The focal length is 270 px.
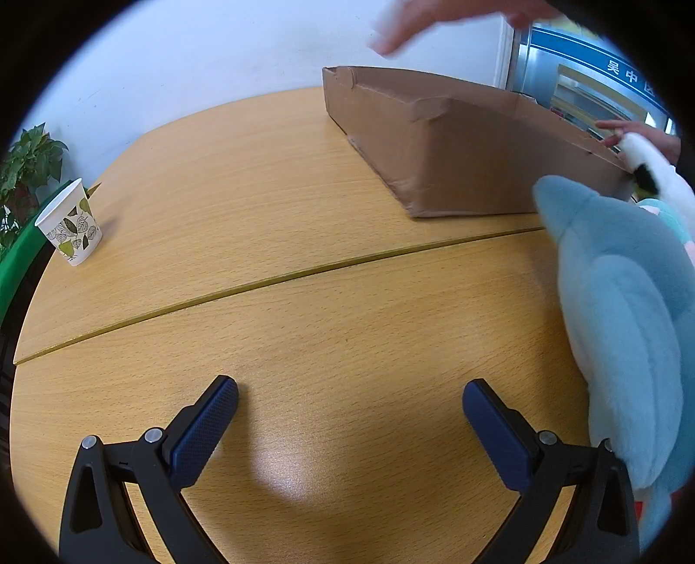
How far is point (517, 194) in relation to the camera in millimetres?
164

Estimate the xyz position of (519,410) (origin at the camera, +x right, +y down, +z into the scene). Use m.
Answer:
(0.080, 0.052, 0.099)

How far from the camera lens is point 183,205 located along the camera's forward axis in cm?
20.1

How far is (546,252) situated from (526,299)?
0.208 ft

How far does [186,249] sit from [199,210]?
5.1 centimetres

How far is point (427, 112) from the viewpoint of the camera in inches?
4.30

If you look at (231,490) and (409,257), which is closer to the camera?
(231,490)

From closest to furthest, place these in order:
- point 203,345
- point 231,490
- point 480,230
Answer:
point 231,490 → point 203,345 → point 480,230

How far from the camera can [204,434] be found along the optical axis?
7.3cm

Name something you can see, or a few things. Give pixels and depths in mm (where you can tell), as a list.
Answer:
- paper cup (71, 223)
- potted plant (27, 173)
- blue dolphin plush (626, 329)
- brown cardboard box (456, 143): 123 mm

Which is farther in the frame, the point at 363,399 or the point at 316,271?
the point at 316,271

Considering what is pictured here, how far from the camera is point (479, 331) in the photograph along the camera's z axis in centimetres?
12.6

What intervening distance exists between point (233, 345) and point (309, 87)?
83.6 centimetres

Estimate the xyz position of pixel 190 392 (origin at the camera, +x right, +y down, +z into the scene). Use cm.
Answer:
(-7.5, 4.4, 10.6)

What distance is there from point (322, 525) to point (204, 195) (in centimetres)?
25.7

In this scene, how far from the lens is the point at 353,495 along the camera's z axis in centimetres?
8.3

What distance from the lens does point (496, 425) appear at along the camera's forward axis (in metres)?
0.07

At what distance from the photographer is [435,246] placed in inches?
6.45
